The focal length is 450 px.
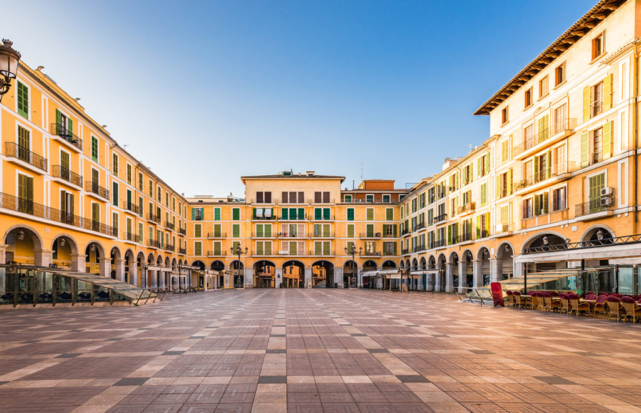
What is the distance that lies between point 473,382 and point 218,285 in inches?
2453

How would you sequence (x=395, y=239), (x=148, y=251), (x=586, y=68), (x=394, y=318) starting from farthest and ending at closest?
(x=395, y=239) → (x=148, y=251) → (x=586, y=68) → (x=394, y=318)

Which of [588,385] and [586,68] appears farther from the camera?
[586,68]

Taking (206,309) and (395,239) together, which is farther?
(395,239)

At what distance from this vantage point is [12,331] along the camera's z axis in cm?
1258

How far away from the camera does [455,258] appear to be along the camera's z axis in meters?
48.0

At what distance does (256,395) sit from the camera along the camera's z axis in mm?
5852

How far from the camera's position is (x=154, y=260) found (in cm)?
4894

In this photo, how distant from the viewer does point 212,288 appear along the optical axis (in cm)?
5606

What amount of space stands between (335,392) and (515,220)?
31.5 m

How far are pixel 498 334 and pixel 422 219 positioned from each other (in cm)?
4604

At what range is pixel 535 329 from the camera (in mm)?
13125

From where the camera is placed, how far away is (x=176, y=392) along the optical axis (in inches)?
237

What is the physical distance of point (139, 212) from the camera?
44969 mm

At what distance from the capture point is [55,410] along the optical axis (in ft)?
17.3

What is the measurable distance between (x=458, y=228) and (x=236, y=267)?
36123 millimetres

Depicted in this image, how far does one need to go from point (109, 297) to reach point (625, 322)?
22756mm

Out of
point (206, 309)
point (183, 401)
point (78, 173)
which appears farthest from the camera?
point (78, 173)

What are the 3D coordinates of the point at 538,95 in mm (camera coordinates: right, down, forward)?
(15286, -7786, 31594)

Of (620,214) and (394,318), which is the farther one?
(620,214)

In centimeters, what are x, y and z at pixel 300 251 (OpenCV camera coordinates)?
(-301, 672, 6675)

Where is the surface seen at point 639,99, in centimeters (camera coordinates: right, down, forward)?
(1560, -525, 2205)

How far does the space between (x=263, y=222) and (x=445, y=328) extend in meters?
54.9
